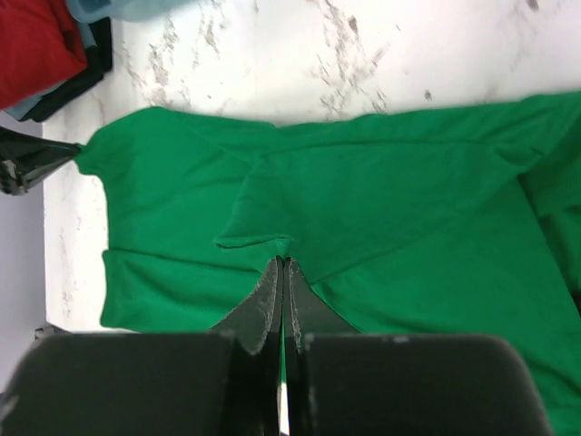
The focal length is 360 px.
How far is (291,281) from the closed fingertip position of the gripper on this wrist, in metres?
0.032

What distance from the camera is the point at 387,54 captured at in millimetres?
283

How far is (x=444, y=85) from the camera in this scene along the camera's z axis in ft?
0.846

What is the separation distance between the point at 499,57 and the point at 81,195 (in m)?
0.633

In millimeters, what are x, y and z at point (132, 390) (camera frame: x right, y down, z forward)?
(-14, 15, 31)

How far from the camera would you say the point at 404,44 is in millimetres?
274

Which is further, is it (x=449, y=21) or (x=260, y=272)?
(x=260, y=272)

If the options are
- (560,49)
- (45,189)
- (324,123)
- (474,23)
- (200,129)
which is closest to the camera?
(560,49)

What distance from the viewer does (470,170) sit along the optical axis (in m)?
0.236

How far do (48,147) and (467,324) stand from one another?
0.526 meters

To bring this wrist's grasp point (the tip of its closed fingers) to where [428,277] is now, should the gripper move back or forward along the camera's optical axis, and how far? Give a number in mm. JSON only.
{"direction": "forward", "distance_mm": 110}

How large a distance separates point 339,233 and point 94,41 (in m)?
0.485

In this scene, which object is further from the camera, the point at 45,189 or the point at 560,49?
the point at 45,189

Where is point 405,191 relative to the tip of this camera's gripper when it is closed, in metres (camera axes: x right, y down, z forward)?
(0.087, -0.041, 0.109)

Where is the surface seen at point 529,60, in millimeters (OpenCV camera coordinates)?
(155, -102, 226)

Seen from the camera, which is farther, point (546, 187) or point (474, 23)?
point (474, 23)

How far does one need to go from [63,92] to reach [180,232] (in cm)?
36.0

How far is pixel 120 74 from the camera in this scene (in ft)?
1.736

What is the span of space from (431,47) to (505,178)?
113 mm

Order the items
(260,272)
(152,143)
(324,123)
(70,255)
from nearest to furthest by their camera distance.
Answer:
(324,123)
(260,272)
(152,143)
(70,255)

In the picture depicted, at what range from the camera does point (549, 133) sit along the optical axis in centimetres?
21.4

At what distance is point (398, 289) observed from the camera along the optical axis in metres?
0.273

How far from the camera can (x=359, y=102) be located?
299 millimetres

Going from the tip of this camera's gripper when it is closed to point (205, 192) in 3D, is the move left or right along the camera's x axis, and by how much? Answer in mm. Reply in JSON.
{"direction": "left", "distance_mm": 94}

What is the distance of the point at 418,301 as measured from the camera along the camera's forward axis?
0.263m

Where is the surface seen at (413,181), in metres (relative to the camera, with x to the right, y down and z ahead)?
(0.090, -0.027, 0.256)

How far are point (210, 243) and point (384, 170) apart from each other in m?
0.227
